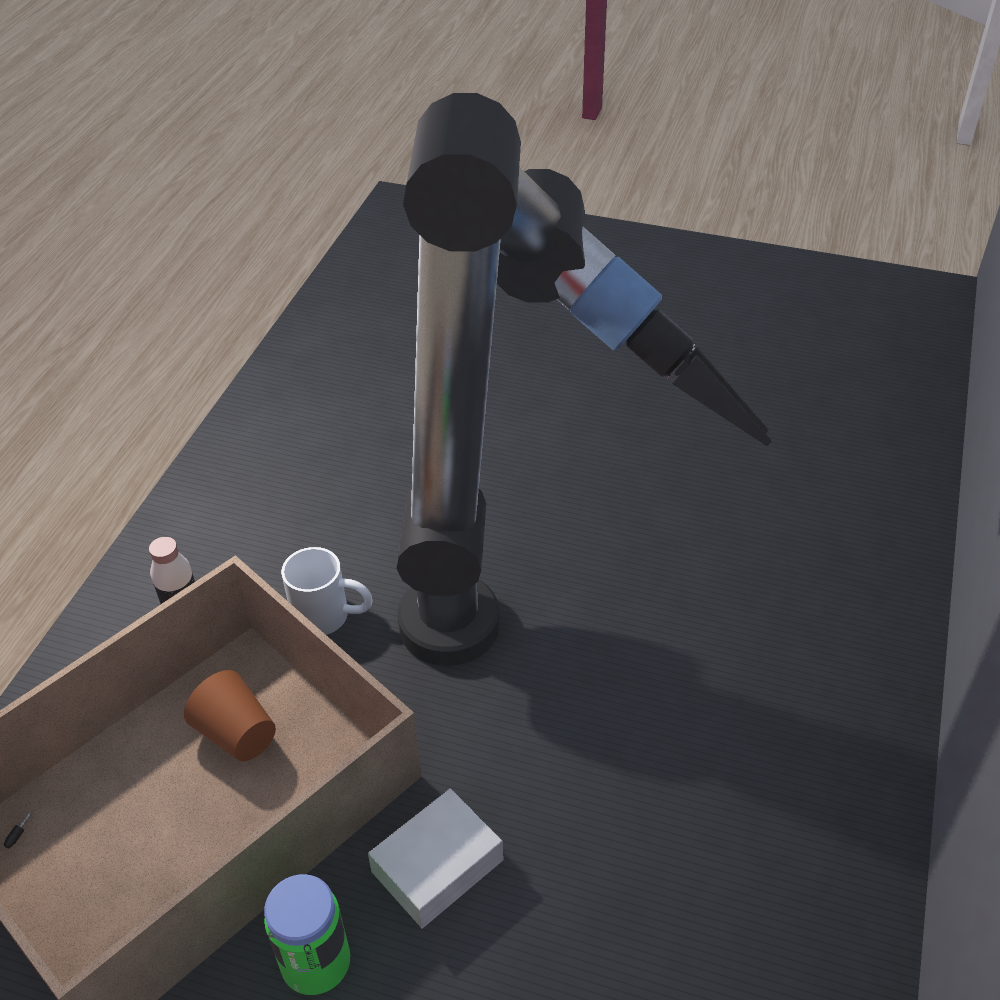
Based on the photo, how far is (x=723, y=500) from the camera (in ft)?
5.115

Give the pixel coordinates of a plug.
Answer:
(16, 833)

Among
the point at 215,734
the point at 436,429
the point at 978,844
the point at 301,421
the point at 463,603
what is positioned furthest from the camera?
the point at 301,421

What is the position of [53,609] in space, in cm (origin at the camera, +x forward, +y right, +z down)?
(225.5, -84.1, 20.6)

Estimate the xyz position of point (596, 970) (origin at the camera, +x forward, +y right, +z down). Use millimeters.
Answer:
(1132, 91, 445)

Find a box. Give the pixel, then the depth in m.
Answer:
[436, 857], 1.171 m

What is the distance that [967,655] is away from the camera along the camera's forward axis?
4.081 feet

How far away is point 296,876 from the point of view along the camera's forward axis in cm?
107.6

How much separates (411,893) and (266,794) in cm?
21.2

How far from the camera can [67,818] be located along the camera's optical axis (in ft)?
4.103

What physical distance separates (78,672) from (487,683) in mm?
442

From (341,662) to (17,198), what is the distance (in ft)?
8.280

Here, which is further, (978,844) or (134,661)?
(134,661)

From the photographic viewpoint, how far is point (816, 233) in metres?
3.080

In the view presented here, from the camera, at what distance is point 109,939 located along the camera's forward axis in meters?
1.159

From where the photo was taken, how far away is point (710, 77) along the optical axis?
3680 millimetres

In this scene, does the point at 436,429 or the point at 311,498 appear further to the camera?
the point at 311,498

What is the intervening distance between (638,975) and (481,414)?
0.552 m

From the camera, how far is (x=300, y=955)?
3.455ft
